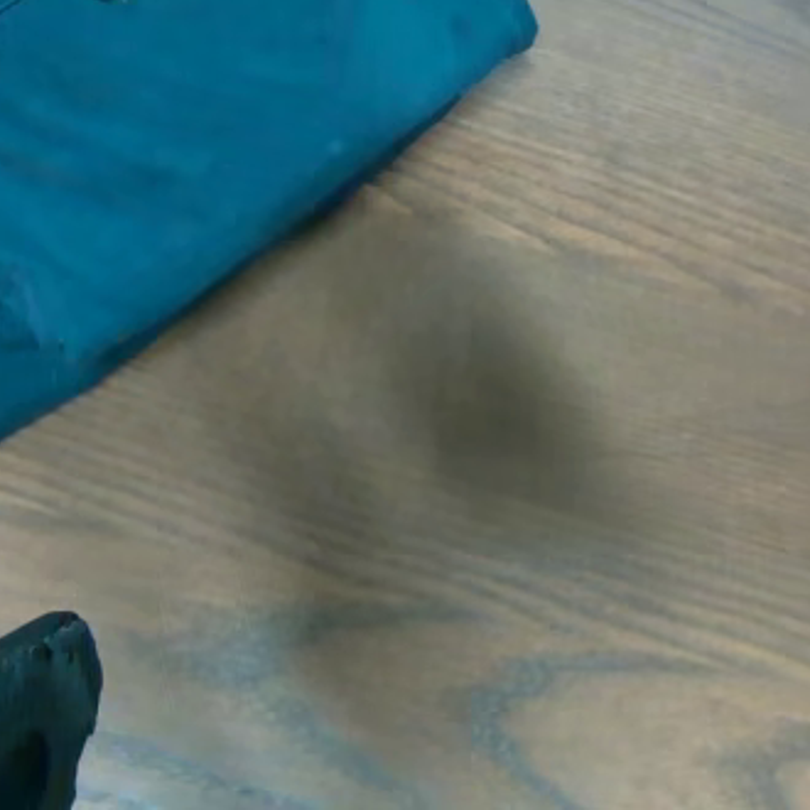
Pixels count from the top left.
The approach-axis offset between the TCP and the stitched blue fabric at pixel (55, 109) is 23.7 centimeters.
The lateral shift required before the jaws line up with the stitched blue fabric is 15.7 centimeters left.
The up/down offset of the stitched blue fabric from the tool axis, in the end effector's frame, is 2.9 centimeters up.
